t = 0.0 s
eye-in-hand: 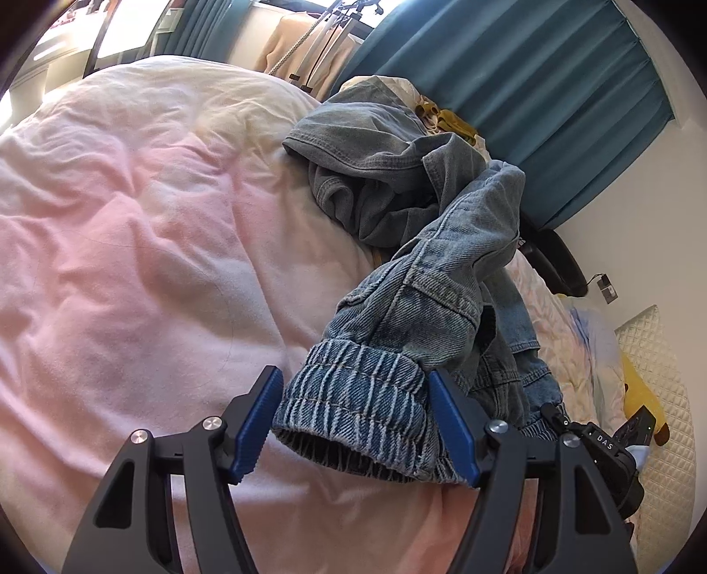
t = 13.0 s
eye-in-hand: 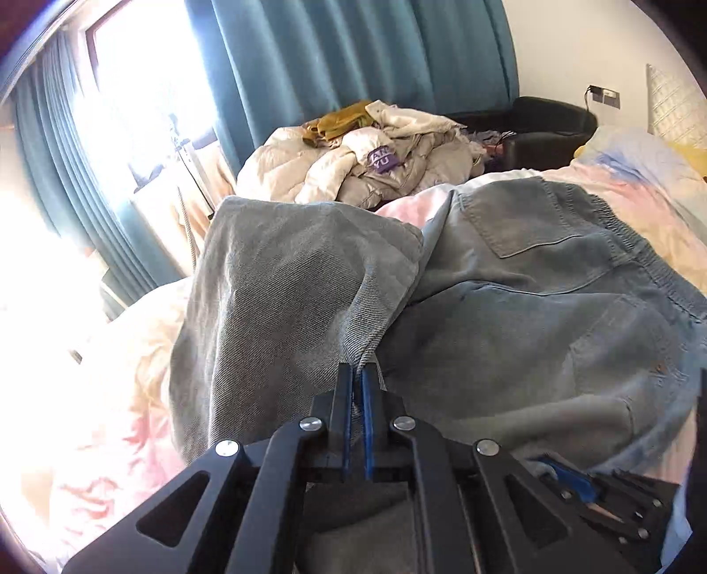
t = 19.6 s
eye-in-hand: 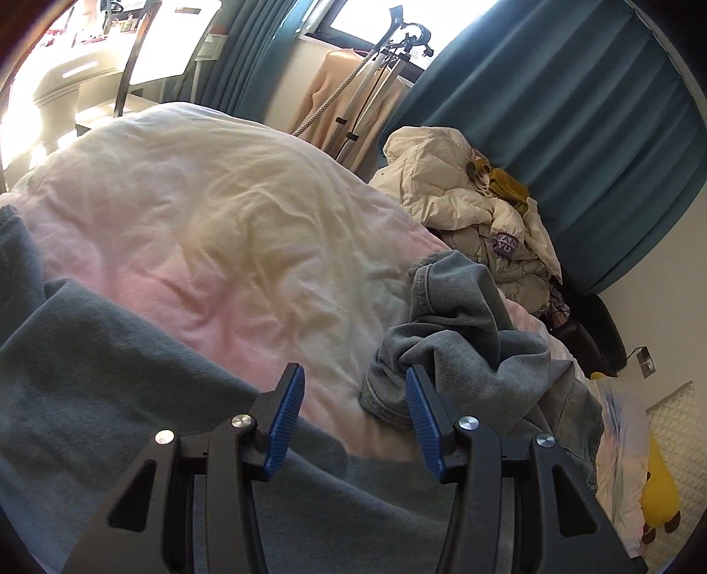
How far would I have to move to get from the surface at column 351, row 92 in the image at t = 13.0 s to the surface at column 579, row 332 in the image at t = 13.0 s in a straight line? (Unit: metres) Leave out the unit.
0.982

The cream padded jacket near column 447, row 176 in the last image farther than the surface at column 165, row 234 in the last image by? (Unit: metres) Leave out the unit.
0.633

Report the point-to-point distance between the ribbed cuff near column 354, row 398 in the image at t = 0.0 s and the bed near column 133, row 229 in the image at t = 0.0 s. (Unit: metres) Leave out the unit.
0.165

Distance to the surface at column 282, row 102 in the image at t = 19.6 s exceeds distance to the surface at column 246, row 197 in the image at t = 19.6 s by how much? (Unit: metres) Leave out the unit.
0.858

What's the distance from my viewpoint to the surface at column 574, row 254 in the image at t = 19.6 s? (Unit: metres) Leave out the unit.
1.227

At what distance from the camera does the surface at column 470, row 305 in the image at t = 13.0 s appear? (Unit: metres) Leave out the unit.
0.186

